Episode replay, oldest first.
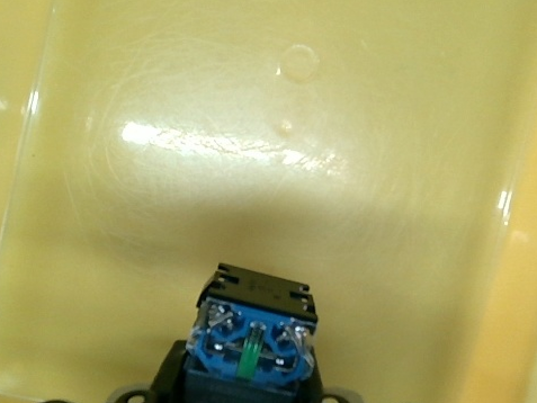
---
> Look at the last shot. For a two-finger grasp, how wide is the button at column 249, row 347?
about 36 millimeters
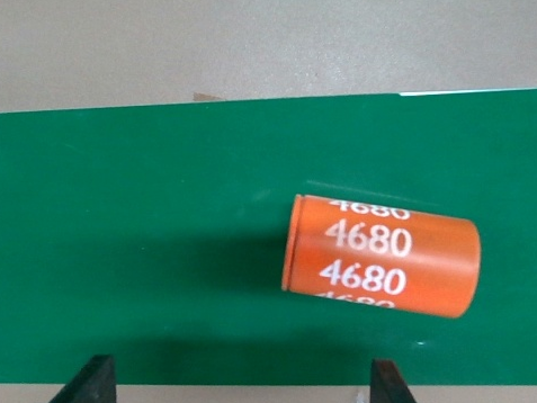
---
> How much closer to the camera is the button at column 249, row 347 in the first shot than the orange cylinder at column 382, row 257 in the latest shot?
45 millimeters
